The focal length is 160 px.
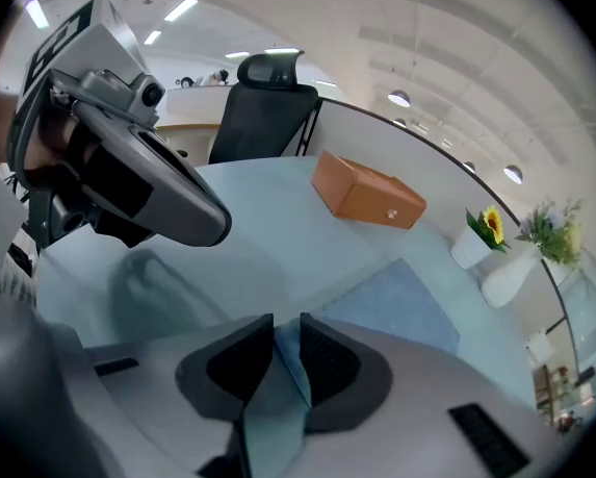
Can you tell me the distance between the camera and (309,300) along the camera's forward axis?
5.28 inches

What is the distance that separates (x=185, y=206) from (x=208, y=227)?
0.02 metres

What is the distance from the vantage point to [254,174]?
0.971ft

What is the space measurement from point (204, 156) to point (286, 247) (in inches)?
42.77

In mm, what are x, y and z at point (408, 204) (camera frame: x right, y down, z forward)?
(227, -70, 284)

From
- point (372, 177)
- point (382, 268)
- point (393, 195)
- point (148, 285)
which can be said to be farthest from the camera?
point (372, 177)

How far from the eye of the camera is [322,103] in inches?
20.28

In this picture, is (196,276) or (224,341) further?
(196,276)

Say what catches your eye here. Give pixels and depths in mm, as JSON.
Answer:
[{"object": "book", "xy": [397, 301], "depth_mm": 151}, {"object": "black office chair", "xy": [263, 108], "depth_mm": 511}, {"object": "orange box", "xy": [366, 198], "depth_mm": 249}]

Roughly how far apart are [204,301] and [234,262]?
0.04 meters

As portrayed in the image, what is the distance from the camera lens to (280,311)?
118 millimetres

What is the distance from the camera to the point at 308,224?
0.22m

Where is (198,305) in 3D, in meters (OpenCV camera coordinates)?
(-0.073, 0.050, 0.099)

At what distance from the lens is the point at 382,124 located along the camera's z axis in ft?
1.48

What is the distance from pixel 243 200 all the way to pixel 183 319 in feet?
0.56

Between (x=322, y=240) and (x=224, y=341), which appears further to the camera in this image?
(x=322, y=240)

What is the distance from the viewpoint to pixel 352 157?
563 mm

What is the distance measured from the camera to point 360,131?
0.50 metres
